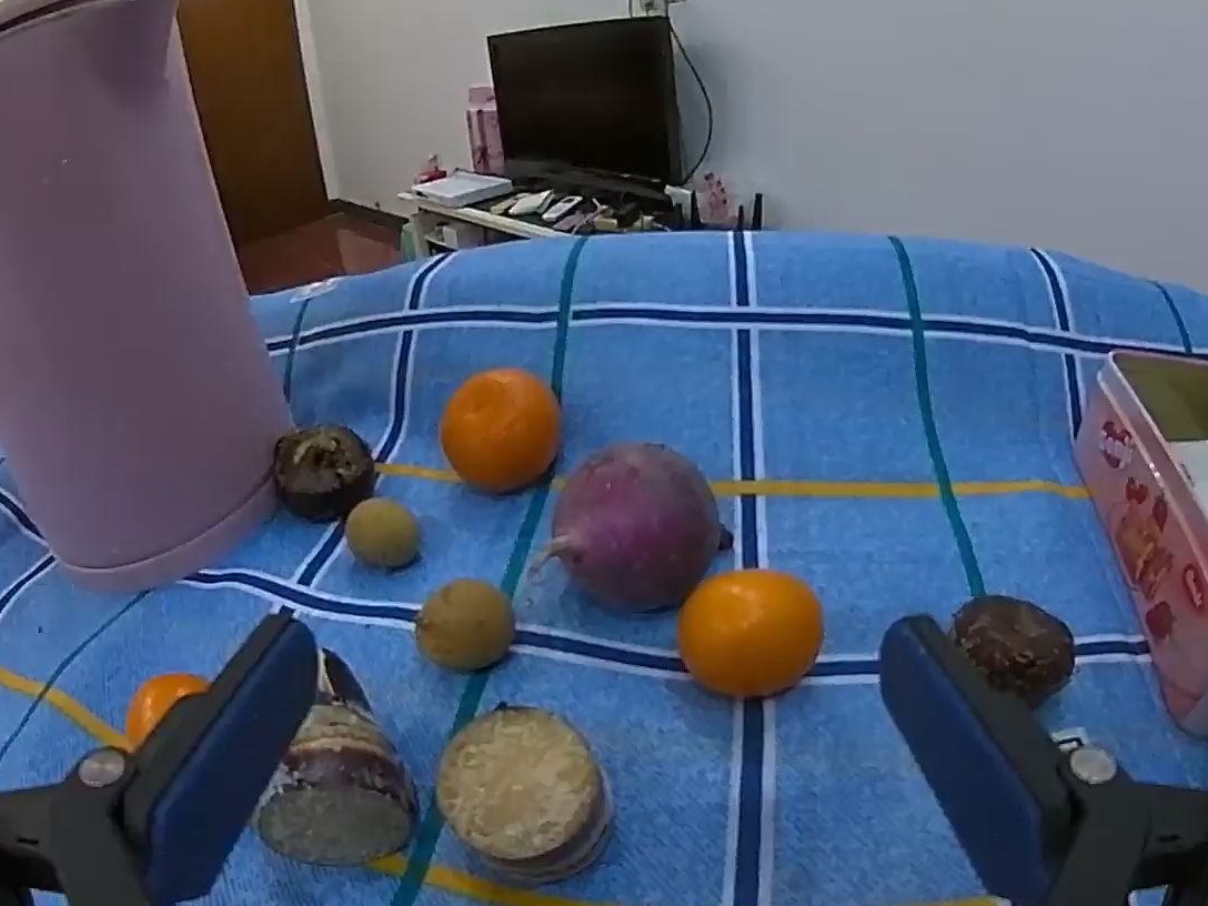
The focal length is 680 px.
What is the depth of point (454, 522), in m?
0.252
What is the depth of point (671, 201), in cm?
158.4
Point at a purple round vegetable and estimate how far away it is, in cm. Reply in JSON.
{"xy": [636, 523], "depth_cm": 18.7}
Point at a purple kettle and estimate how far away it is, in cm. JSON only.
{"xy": [118, 363], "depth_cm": 19.8}
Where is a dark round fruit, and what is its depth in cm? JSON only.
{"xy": [322, 463], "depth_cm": 25.2}
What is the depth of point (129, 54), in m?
0.162
